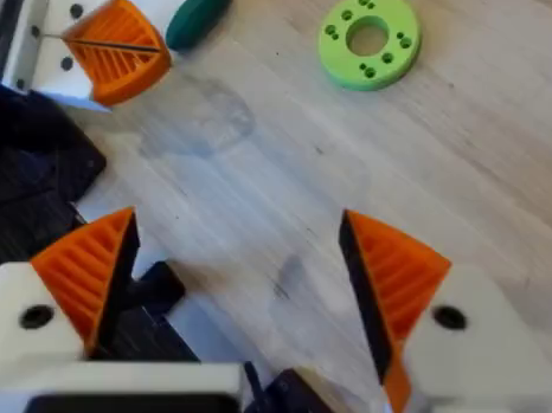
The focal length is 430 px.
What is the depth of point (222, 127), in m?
0.459
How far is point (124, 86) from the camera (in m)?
0.298
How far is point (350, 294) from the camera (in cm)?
40.0
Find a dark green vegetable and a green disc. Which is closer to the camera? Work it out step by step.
Dark green vegetable: pixel (209, 13), depth ≈ 45.2 cm
Green disc: pixel (361, 72), depth ≈ 39.3 cm
Comparison: 39.3 < 45.2
Closer to the camera: green disc
